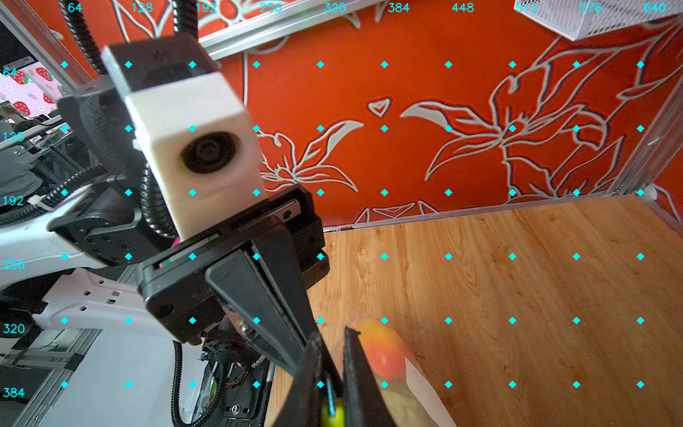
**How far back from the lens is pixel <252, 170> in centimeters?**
Roughly 11.3 centimeters from the viewpoint.

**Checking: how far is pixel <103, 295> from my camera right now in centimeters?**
31.8 centimeters.

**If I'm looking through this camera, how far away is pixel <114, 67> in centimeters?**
6.8 centimeters.

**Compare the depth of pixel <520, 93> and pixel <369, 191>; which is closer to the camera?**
Pixel <520, 93> is closer.

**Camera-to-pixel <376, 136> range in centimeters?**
Roughly 49.6 centimeters from the viewpoint.

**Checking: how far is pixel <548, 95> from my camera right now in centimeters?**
Somewhere near 41.6 centimeters.

